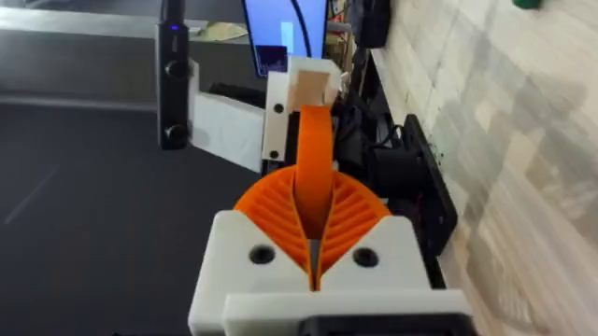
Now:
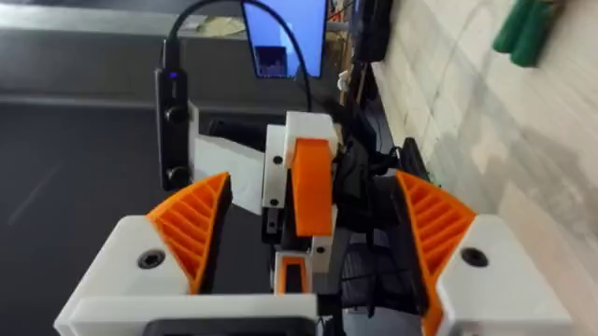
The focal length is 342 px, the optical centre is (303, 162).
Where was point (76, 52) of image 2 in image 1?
[77, 55]
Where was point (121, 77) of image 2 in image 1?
[122, 80]
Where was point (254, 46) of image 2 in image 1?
[255, 45]
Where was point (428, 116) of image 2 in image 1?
[430, 88]
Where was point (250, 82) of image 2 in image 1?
[251, 86]
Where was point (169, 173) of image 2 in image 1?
[167, 131]
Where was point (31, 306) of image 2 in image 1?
[25, 307]
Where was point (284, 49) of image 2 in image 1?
[285, 48]
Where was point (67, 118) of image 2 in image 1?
[67, 120]
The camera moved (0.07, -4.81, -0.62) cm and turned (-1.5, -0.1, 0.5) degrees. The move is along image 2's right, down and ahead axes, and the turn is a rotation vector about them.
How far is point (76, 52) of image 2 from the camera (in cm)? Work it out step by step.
Match in image 1: (77, 55)
Lens distortion: small
With the camera's turn undone = (77, 55) rotated by (1.5, 0.1, -0.5) degrees = (75, 47)
Disparity in y = 47 - 52 = -5 px, too small to triangulate
Depth ≈ 294.5 cm
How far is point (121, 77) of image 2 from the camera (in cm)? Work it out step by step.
Match in image 1: (122, 80)
Lens distortion: small
With the camera's turn undone = (122, 80) rotated by (1.5, 0.1, -0.5) degrees = (121, 72)
Disparity in y = 72 - 77 = -5 px, too small to triangulate
Depth ≈ 305.6 cm
